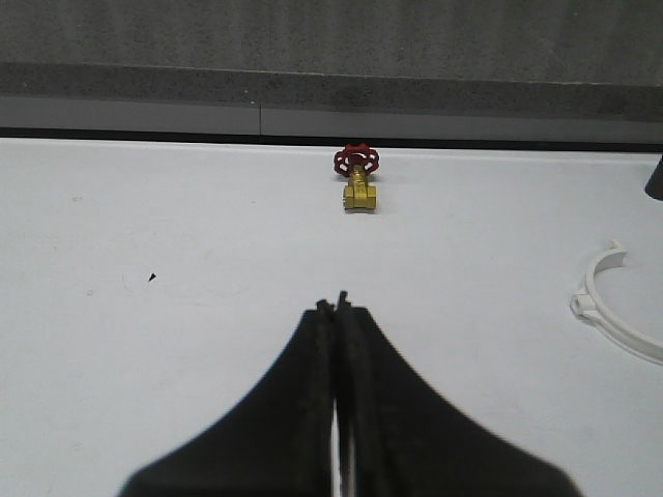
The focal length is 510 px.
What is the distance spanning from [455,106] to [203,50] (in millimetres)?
311

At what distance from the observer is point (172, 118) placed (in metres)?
0.621

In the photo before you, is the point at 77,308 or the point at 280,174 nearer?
the point at 77,308

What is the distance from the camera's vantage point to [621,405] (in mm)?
385

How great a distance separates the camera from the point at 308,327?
0.374 ft

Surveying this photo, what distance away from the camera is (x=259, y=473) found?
5.8cm

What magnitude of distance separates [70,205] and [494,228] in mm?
443

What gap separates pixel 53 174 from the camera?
57.2cm

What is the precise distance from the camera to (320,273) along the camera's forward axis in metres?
0.475

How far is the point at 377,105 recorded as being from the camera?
61.2 centimetres

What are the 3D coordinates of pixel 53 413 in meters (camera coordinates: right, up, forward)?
(-0.195, -0.131, 0.358)

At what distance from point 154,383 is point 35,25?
0.519m

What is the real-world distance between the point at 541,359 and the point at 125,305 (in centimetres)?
34.7

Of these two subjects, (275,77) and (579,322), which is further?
(275,77)

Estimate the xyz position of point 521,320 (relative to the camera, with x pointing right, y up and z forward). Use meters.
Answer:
(0.164, -0.082, 0.443)

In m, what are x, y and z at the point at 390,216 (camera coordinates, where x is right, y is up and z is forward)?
(0.062, 0.009, 0.545)

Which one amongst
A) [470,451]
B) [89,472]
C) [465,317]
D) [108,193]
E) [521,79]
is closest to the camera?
[470,451]

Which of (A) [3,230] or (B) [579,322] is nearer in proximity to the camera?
(B) [579,322]

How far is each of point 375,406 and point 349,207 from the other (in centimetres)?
46.9

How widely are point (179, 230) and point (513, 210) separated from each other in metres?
0.357

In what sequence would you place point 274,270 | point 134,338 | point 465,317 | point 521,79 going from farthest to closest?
1. point 521,79
2. point 274,270
3. point 465,317
4. point 134,338

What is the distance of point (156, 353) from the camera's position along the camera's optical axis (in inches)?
15.72

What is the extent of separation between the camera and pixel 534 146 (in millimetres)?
656
